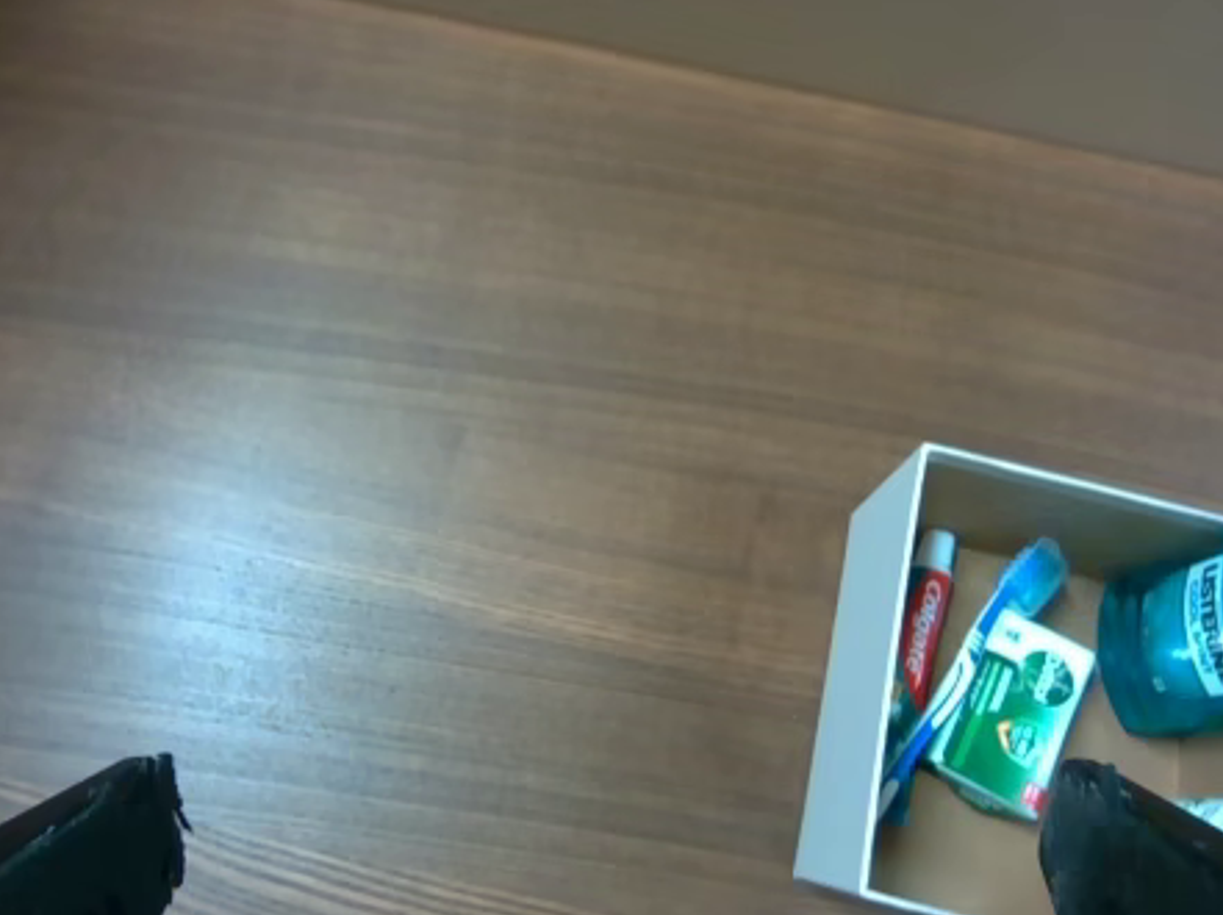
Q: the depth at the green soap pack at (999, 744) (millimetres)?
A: 417 mm
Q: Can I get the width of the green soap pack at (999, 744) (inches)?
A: 2 in
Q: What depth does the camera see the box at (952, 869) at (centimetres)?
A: 42 cm
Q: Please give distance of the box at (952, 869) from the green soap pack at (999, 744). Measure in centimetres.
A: 7 cm
